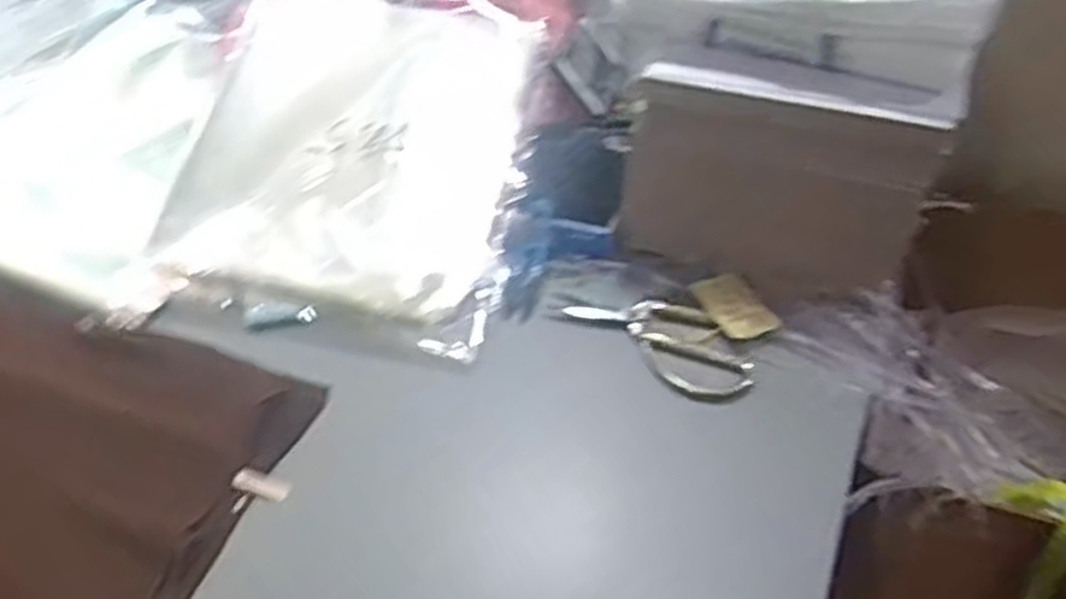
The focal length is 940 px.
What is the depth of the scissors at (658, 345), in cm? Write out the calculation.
Edges: (570, 303), (730, 402)
Real size parallel to the image plane ~ 14.1 cm
Size in the image = sqrt((730 - 570)**2 + (402 - 303)**2) = 188 px
Distance from the camera = focal length * real size / size in the image = 940 * 14.1 / 188 = 70.5 cm
